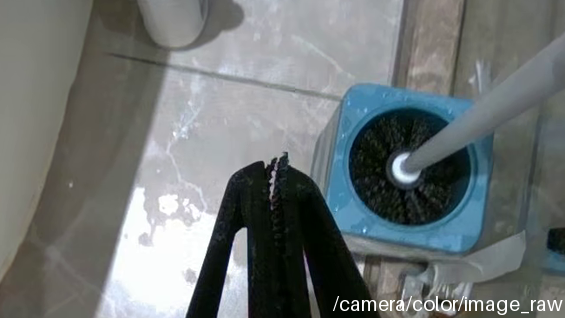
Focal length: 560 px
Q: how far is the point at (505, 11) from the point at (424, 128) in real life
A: 21.9 cm
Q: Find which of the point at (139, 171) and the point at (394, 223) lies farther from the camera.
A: The point at (139, 171)
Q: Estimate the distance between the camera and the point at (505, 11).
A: 56.7 cm
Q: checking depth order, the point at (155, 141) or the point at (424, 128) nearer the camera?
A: The point at (424, 128)
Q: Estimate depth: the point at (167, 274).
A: 52.6 cm
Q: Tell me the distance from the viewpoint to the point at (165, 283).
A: 52.4 cm
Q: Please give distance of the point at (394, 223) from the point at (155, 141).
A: 27.1 cm
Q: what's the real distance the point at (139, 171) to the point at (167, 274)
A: 10.6 cm
